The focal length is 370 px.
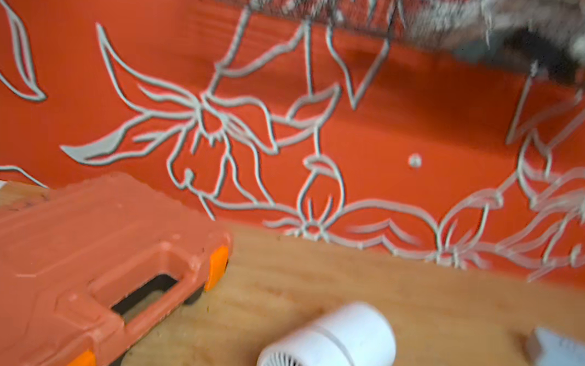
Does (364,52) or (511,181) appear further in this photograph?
(511,181)

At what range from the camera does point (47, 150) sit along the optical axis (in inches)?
17.31

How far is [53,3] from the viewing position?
389 mm

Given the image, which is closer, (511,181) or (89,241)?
(89,241)

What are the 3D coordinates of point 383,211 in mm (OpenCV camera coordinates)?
(130, 44, 603)

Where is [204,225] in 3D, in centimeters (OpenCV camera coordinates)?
(-9.6, 4.3, 38.5)

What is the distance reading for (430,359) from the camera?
40.6 cm

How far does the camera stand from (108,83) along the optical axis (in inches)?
17.00

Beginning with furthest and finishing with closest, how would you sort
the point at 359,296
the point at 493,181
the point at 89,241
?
the point at 493,181 > the point at 359,296 > the point at 89,241

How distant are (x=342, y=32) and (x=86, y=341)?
1.412ft

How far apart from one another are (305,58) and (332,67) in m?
0.04

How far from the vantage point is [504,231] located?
666 mm

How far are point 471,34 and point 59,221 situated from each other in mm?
420

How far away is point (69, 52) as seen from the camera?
409 mm

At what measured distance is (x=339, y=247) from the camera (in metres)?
0.56

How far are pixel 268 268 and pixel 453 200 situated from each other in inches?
12.59

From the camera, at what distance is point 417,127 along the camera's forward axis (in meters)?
0.56

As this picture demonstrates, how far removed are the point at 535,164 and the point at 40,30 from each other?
696mm

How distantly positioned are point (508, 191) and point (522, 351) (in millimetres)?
242

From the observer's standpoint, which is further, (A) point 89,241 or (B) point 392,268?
(B) point 392,268

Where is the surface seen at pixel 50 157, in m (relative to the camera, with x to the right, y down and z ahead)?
(-0.324, -0.034, 0.443)

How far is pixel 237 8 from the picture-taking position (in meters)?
0.45

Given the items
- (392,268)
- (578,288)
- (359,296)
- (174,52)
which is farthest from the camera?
(578,288)
